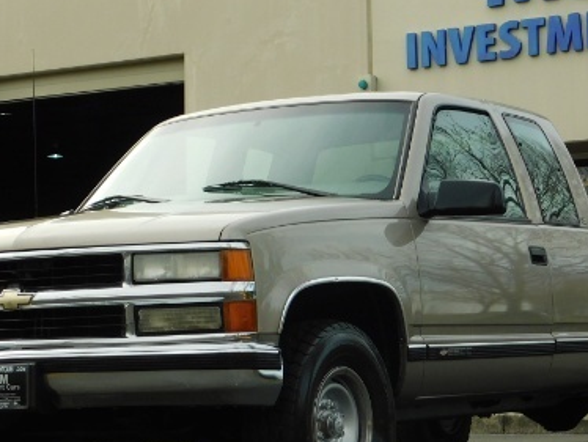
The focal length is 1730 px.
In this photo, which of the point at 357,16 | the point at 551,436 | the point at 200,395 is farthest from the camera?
the point at 357,16

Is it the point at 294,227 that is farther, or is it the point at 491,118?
the point at 491,118

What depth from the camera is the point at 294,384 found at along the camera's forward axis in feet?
23.0

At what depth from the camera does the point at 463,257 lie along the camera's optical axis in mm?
8141

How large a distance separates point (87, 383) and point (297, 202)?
52.1 inches

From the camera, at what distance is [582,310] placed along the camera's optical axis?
29.8 feet

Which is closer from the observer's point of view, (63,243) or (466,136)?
(63,243)

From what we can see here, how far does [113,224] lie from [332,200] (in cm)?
105

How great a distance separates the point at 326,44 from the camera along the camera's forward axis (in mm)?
23786

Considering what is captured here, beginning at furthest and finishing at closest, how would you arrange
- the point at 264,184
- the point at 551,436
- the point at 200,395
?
the point at 551,436
the point at 264,184
the point at 200,395

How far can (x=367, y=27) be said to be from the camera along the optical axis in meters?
23.4

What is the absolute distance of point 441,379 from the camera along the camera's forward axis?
800 centimetres

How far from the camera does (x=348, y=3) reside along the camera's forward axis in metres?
23.6

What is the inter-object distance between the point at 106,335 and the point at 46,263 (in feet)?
1.42

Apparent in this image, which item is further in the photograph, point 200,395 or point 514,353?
point 514,353

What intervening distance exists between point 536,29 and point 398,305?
14.9m

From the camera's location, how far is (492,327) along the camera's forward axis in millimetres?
8299

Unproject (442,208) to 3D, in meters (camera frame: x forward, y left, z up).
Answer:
(7.87, -0.68, 0.06)

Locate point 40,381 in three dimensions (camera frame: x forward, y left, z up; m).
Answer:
(6.96, 1.02, -0.64)

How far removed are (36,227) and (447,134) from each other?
2.28 meters

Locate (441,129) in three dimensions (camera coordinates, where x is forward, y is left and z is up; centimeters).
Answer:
(859, -73, 45)

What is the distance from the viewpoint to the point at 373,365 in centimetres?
744

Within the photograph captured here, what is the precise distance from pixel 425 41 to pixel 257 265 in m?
16.3
